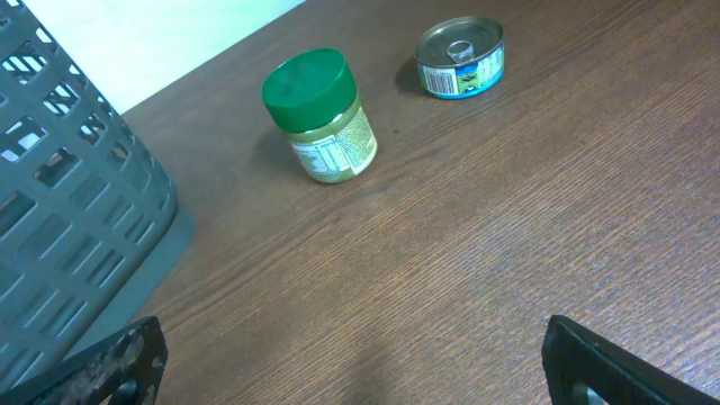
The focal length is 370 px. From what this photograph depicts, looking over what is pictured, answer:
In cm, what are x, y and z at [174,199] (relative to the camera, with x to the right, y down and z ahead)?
(-15.9, -0.1, 31.9)

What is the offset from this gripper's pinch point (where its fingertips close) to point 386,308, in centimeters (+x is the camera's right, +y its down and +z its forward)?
(1.8, 3.1, 12.9)

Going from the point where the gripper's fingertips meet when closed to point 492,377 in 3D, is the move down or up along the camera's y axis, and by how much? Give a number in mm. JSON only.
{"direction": "down", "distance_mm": 55}

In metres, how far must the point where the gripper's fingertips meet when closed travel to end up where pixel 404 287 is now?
0.139

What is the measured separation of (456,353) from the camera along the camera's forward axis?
0.196 metres

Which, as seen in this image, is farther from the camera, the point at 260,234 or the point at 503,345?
the point at 260,234

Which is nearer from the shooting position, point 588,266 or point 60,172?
point 588,266

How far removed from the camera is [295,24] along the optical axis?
53.0 cm

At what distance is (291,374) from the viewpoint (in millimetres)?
218

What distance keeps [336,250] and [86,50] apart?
0.467m

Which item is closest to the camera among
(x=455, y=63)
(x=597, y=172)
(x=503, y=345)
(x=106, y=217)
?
(x=503, y=345)

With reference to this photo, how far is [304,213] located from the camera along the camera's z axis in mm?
295

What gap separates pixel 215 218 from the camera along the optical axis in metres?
0.326

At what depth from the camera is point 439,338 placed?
20.4cm

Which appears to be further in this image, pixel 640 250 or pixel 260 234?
pixel 260 234

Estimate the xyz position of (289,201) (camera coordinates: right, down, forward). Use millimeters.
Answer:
(-56, 1, 308)

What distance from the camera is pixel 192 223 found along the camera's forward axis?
33.2 cm

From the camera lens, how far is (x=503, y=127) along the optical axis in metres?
0.282

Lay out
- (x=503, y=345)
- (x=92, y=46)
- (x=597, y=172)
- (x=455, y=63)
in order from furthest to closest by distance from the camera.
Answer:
1. (x=92, y=46)
2. (x=455, y=63)
3. (x=597, y=172)
4. (x=503, y=345)

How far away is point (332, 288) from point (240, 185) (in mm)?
155

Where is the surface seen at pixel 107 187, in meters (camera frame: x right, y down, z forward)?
(-0.175, -0.010, 0.255)

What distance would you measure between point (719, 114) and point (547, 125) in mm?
98

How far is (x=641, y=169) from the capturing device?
0.225m

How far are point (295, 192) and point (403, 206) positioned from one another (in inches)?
3.86

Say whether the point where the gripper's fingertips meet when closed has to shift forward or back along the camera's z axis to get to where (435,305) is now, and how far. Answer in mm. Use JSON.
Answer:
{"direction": "forward", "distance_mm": 121}

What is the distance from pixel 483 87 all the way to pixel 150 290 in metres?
0.322

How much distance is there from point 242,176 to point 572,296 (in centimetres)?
28.5
